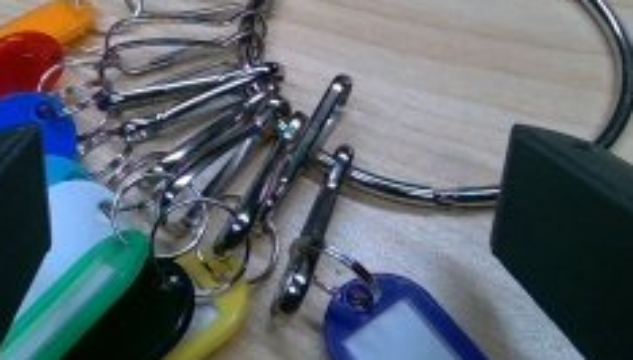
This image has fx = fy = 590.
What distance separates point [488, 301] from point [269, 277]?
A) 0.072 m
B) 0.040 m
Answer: B)
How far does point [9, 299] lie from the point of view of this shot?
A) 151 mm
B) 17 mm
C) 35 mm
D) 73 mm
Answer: D)
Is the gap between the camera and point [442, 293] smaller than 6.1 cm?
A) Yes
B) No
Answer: B)
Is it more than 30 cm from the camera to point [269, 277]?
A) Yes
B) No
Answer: B)
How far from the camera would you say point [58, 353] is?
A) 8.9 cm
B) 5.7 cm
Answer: A)
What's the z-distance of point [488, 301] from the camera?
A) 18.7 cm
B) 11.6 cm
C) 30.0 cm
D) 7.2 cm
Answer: B)
